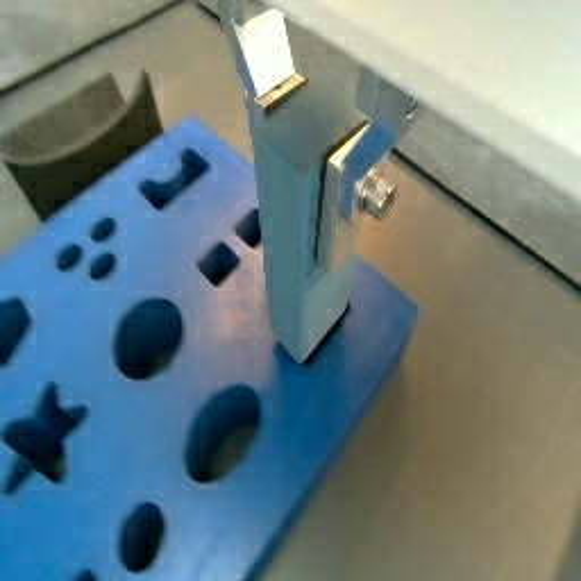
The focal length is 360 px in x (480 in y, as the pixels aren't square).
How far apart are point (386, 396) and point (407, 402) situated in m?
0.014

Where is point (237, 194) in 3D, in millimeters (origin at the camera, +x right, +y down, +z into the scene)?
(-34, -55, 262)

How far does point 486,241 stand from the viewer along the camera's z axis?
0.297 metres

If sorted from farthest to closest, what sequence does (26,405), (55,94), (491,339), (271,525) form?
(55,94), (491,339), (26,405), (271,525)

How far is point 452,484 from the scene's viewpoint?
215mm

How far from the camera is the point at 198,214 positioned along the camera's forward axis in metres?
0.254

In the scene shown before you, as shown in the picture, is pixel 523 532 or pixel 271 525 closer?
pixel 271 525

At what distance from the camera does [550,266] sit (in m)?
0.281

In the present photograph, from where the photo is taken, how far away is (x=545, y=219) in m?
0.280

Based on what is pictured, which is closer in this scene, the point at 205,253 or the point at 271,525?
the point at 271,525

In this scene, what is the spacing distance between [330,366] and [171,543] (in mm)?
102

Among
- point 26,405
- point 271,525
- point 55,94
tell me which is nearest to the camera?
point 271,525

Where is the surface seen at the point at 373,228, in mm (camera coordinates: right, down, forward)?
(78, -42, 307)

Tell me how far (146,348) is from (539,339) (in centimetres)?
28.0

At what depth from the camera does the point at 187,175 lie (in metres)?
0.290

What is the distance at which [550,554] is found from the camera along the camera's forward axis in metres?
0.197

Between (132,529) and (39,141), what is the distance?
0.304m

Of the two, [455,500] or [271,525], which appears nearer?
[271,525]

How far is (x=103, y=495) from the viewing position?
0.172 m

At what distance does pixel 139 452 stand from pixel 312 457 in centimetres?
8.8

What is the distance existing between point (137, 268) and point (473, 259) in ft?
0.845

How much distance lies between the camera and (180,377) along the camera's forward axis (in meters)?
0.199

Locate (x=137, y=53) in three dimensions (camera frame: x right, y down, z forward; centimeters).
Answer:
(-19.0, -23.3, 45.7)
